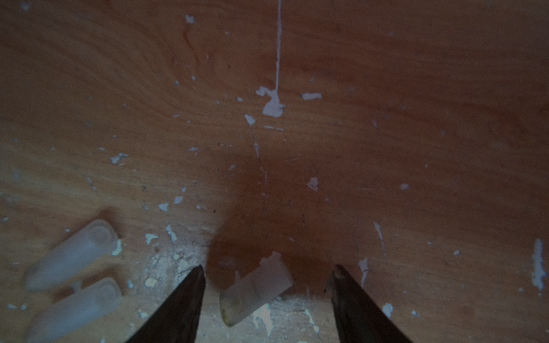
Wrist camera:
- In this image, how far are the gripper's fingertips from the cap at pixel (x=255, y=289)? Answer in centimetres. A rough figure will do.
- ~2 cm.
